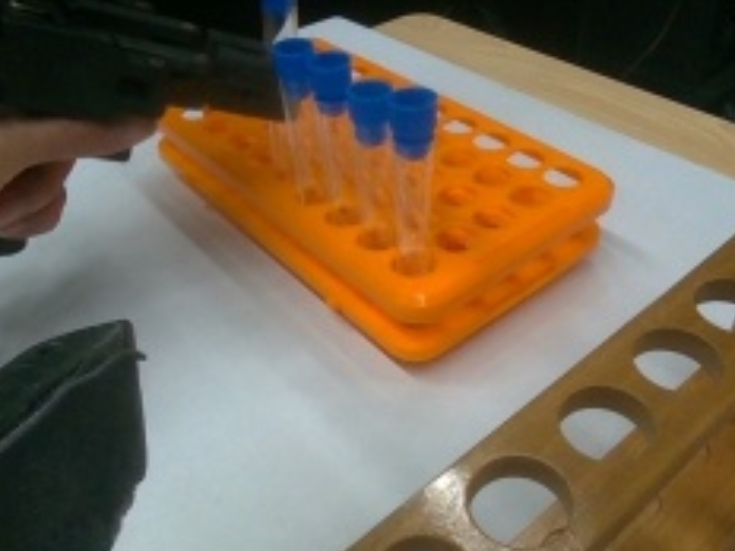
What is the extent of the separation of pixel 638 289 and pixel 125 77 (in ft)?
0.78

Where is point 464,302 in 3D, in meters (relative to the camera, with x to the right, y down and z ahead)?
(0.038, 0.011, 0.268)

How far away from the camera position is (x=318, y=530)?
239 millimetres

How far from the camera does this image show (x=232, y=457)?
0.27 meters

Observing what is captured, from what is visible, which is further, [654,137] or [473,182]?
[654,137]

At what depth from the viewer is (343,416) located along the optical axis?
27.6 cm

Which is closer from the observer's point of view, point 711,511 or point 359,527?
point 711,511

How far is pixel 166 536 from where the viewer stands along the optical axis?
24.2 cm

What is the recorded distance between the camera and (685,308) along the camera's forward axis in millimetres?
187

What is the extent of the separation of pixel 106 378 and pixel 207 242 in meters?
0.30

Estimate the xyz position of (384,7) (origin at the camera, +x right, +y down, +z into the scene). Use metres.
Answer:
(0.041, -0.586, 1.540)

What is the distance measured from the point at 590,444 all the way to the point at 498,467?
0.11m

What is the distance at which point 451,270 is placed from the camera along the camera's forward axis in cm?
26.5

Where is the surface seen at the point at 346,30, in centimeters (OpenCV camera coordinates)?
(-1.6, -20.5, 58.9)

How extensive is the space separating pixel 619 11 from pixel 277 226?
1399 millimetres

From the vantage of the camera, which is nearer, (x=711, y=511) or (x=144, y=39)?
(x=711, y=511)

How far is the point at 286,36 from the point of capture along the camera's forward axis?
288 millimetres

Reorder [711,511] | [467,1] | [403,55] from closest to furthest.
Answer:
[711,511]
[403,55]
[467,1]

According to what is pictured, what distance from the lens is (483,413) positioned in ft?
0.89

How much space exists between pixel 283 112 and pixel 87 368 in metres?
0.23

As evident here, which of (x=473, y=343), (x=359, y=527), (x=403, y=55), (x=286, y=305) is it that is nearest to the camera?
(x=359, y=527)

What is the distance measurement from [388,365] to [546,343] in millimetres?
70

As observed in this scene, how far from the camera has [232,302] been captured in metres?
0.34
